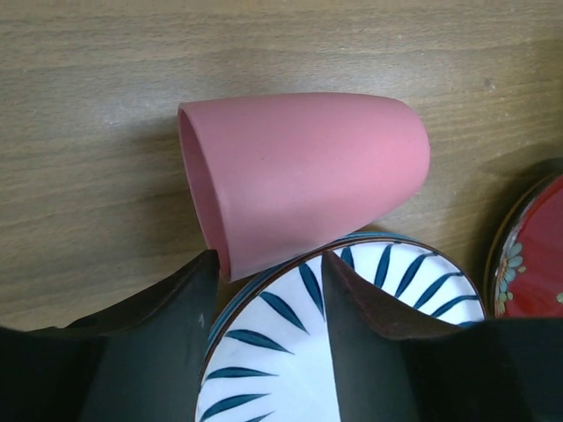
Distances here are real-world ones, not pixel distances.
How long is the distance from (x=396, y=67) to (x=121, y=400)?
0.22 meters

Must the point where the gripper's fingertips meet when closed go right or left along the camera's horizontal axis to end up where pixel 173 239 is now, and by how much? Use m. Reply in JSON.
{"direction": "left", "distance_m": 0.055}

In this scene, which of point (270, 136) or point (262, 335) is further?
point (262, 335)

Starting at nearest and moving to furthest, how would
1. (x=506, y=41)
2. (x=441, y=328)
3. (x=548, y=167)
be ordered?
(x=441, y=328)
(x=506, y=41)
(x=548, y=167)

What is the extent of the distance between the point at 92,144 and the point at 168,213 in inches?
1.97

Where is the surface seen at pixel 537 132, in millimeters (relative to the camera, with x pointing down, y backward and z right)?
(-62, -253, 188)

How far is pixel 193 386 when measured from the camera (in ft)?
0.35

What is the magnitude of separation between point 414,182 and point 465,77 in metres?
0.12

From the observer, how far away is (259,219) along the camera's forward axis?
0.12 meters

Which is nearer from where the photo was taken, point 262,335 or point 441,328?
point 441,328

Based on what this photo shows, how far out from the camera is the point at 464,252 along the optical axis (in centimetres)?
25.6

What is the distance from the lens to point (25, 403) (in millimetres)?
43

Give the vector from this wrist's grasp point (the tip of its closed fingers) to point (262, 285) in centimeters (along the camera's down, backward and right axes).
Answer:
(1.7, -2.9, -0.5)

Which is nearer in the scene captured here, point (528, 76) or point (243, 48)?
point (243, 48)

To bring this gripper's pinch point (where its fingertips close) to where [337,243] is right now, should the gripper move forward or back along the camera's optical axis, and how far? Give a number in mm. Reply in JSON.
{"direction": "forward", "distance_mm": 42}

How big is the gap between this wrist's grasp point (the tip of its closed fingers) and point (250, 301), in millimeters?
39

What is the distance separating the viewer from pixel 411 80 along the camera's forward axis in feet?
0.70

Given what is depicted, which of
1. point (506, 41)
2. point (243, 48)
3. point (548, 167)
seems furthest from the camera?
point (548, 167)

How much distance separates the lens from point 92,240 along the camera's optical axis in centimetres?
17.9

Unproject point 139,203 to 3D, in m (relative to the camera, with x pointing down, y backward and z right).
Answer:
(-0.006, -0.182, -0.077)

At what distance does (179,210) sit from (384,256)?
0.399 ft

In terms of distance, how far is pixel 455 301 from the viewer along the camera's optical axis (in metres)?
0.23

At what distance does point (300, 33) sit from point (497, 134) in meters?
0.16

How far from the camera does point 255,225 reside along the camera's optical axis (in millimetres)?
120

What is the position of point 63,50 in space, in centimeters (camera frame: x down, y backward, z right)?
(-7.7, -15.9, -10.2)

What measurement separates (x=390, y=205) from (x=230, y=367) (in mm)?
125

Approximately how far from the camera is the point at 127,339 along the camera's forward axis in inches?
2.46
